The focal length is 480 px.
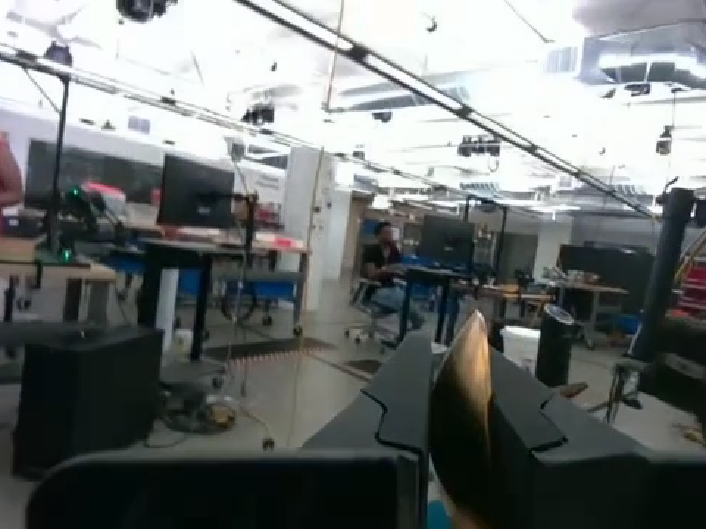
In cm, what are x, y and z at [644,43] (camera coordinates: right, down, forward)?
(222.9, -169.6, 342.0)

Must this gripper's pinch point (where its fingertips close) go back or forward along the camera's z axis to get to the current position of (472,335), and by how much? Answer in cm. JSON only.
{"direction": "back", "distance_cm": 2.6}

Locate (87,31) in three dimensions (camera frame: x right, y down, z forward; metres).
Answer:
(-2.436, -2.154, 4.639)

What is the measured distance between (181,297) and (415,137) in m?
3.322

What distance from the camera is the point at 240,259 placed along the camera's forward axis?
3.432 metres

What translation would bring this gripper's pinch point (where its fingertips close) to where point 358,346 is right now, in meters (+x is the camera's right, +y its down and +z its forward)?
(0.044, 0.838, 4.916)

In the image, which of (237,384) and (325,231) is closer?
(237,384)

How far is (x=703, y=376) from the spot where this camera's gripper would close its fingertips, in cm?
26.2

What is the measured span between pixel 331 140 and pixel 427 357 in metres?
5.918

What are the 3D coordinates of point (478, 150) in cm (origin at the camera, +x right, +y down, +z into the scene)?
(151.6, -137.0, 561.1)

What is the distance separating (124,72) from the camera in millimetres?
4917

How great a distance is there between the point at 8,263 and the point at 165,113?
3.303m

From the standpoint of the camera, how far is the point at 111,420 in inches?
89.86

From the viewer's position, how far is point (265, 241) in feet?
16.071

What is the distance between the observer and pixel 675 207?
0.970 meters

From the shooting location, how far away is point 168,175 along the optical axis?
9.706 feet

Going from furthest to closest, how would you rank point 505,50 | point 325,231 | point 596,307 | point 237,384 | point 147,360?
1. point 325,231
2. point 596,307
3. point 505,50
4. point 237,384
5. point 147,360

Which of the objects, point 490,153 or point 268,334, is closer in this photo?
point 268,334

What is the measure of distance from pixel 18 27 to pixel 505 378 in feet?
18.396

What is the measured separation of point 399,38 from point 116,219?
2.620 meters

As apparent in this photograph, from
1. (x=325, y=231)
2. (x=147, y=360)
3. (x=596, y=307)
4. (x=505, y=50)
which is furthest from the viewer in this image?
(x=325, y=231)

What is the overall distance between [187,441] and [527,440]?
284.1 cm

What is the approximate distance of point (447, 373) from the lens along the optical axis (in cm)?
7.9

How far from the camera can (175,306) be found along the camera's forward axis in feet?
12.821

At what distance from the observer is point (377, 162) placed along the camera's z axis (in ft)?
19.224

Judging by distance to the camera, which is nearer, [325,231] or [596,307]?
[596,307]

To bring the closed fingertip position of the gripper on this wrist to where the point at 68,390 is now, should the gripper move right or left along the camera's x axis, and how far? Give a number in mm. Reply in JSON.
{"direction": "left", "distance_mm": 1174}
